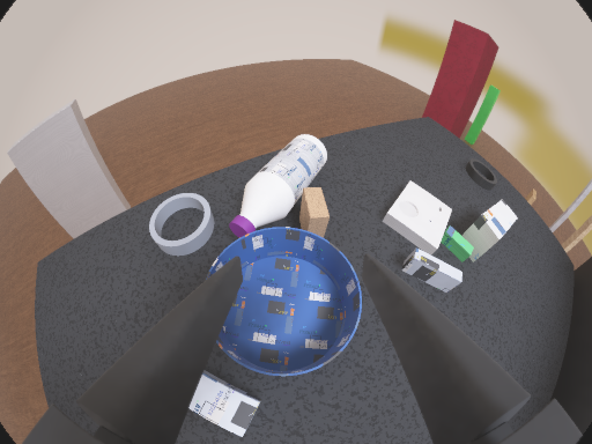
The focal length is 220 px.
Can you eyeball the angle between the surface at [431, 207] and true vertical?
89 degrees
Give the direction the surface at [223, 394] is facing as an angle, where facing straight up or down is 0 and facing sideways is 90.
0 degrees
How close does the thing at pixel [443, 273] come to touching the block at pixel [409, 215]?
3.1 centimetres
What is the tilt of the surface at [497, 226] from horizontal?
1 degree
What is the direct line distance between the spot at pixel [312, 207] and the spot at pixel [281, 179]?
5.6 centimetres
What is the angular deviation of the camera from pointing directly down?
37 degrees
